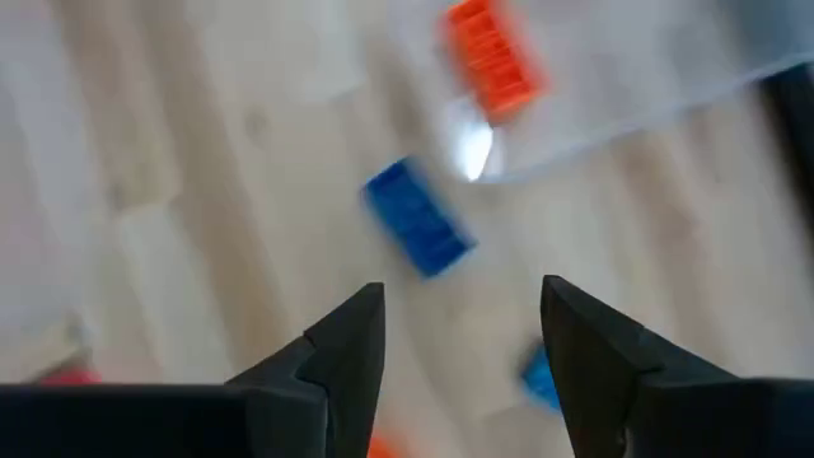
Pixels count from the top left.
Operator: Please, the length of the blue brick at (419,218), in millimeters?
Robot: 66 millimeters
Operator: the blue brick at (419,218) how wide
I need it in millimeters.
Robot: 32 millimeters
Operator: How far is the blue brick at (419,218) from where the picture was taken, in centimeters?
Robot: 23.3 centimeters
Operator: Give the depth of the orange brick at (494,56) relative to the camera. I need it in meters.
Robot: 0.223 meters
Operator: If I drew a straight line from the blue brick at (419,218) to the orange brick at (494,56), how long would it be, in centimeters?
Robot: 9.7 centimeters
